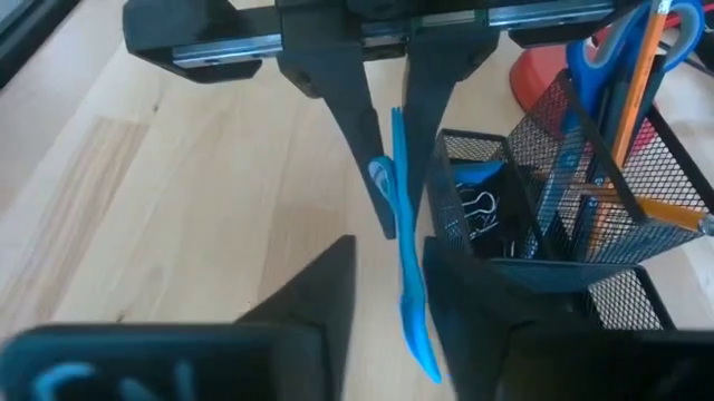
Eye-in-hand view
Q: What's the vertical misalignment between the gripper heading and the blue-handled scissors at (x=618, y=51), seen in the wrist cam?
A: 0.064 m up.
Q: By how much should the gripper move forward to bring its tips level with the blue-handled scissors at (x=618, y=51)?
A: 0.120 m.
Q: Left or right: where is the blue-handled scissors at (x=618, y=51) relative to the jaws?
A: Right.
